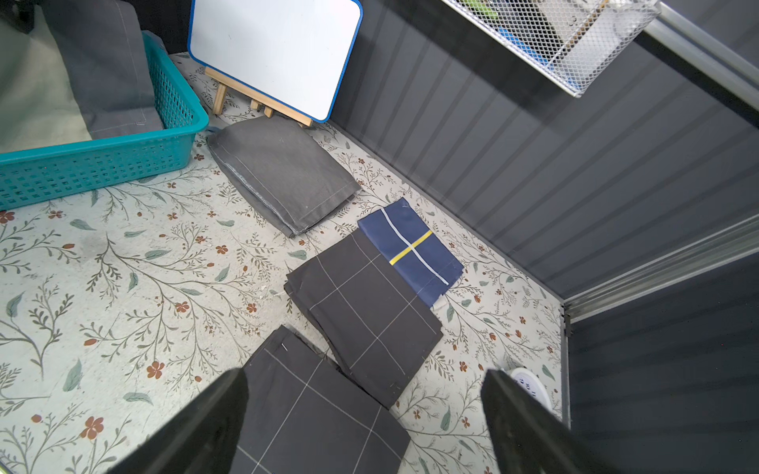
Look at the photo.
the dark checked pillowcase located at [378, 326] from gripper fingertips: 34.8 cm
